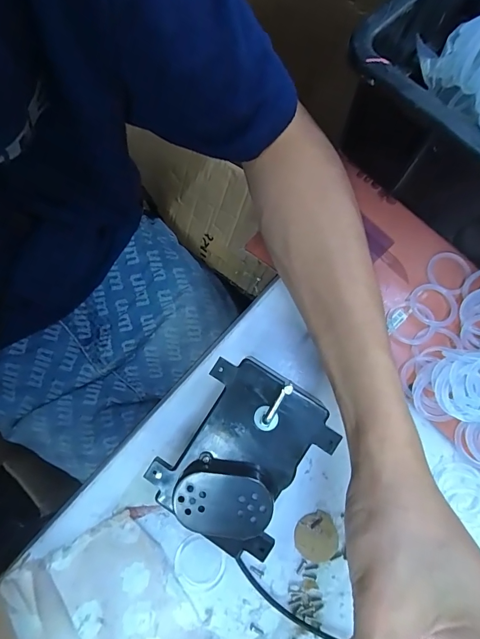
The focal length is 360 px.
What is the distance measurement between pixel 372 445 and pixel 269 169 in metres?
0.187

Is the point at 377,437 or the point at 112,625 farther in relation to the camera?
the point at 112,625

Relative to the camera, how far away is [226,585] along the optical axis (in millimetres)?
233

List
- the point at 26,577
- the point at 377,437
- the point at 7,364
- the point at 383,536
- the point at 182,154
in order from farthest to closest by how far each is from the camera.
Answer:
the point at 182,154, the point at 7,364, the point at 26,577, the point at 377,437, the point at 383,536

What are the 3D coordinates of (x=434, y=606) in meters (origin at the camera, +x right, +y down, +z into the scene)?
(0.080, 0.117, 0.148)

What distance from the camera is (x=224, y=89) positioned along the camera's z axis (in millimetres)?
203

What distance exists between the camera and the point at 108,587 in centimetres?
22.9

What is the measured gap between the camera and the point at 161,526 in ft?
0.788

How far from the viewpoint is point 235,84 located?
20.3 centimetres

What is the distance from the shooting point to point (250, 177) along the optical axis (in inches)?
10.66

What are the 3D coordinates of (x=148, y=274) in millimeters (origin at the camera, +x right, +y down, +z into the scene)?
(-116, -58, 458)

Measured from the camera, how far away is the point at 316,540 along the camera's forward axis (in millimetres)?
237

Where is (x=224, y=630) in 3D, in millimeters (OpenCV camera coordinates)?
(-10, 196, 227)

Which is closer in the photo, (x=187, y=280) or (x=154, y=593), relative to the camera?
(x=154, y=593)

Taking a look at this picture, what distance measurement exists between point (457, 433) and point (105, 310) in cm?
39.3

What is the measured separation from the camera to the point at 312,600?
0.758 feet

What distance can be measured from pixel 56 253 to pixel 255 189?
0.254 m

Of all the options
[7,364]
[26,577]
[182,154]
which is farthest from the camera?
[182,154]

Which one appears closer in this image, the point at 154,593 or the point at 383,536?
the point at 383,536

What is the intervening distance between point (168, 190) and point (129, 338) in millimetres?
242

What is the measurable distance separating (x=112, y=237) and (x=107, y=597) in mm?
363

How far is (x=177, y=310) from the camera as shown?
1.488 feet

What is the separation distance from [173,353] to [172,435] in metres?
0.221
